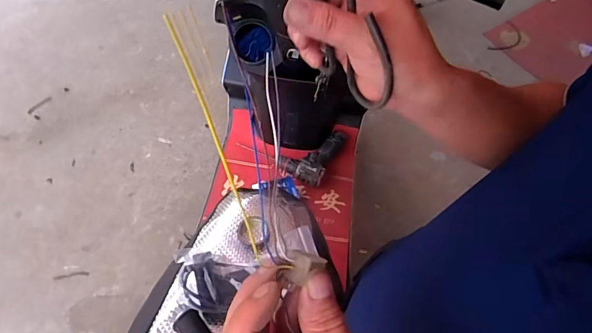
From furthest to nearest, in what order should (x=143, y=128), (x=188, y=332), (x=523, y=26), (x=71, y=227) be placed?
(x=523, y=26), (x=143, y=128), (x=71, y=227), (x=188, y=332)

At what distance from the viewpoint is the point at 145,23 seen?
1846mm

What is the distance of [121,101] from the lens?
1653mm

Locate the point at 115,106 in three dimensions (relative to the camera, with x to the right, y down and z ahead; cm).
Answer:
(-74.2, -24.8, 164.0)

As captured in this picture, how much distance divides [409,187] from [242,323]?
128.8 cm

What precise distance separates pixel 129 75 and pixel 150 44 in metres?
0.18

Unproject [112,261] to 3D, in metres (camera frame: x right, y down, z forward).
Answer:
(-0.618, 0.321, 1.340)

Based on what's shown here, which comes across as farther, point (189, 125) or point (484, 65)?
point (484, 65)

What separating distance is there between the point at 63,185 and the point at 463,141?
1504 millimetres

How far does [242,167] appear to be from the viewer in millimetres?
1157

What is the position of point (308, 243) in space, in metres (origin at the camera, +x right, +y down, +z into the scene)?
(0.019, 0.117, 0.600)

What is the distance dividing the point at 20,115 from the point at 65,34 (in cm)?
46.7

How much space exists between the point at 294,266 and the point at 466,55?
1862 millimetres

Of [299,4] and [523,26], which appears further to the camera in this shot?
[523,26]

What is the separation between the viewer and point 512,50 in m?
1.76

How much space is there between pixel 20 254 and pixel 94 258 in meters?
0.24

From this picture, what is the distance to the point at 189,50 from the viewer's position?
1786 mm

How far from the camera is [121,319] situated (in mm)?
1237

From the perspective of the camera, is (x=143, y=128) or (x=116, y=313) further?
(x=143, y=128)

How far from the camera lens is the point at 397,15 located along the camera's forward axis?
269 millimetres

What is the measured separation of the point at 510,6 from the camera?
184.7cm

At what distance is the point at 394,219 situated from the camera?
141.4cm

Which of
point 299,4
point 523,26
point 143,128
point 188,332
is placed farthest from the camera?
point 523,26
